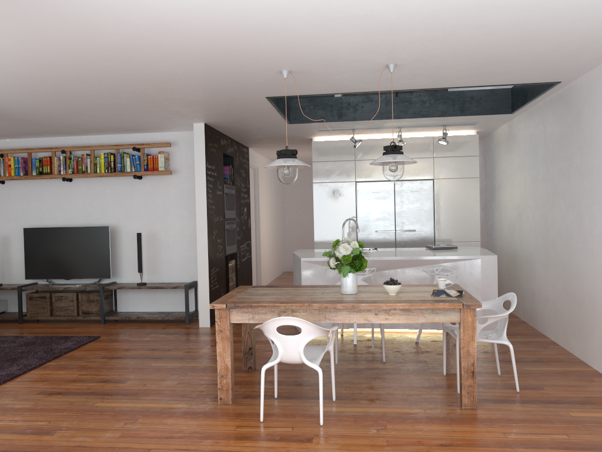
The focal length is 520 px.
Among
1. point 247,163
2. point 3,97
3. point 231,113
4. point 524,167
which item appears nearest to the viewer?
point 3,97

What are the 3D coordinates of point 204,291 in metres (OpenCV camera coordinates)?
(-1.19, 0.81, 6.43)

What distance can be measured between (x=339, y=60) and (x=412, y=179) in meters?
3.96

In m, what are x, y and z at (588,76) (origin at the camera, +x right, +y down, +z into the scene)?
(2.43, -1.26, 4.41)

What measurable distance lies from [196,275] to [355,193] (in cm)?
257

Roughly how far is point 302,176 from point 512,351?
8.90 metres

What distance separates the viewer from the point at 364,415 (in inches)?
139

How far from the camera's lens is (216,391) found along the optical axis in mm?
4078

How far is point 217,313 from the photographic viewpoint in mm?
3786

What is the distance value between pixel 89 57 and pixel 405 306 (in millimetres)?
2815

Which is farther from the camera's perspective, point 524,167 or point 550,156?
point 524,167

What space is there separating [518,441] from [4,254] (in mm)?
6958

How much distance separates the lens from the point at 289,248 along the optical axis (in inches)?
491

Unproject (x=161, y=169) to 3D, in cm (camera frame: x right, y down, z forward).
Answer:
(-182, -73, 681)

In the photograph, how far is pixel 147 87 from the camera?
4584 mm

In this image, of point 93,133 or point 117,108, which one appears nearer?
point 117,108

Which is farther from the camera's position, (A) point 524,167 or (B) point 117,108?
(A) point 524,167

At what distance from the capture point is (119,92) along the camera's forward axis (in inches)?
186

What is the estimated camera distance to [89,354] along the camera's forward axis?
5.27 metres

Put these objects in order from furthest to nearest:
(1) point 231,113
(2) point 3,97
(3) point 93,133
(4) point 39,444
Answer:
(3) point 93,133, (1) point 231,113, (2) point 3,97, (4) point 39,444

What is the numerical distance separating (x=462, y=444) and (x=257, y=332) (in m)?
3.35

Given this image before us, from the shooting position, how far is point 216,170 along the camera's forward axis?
6838mm

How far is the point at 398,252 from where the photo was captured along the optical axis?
6.09m
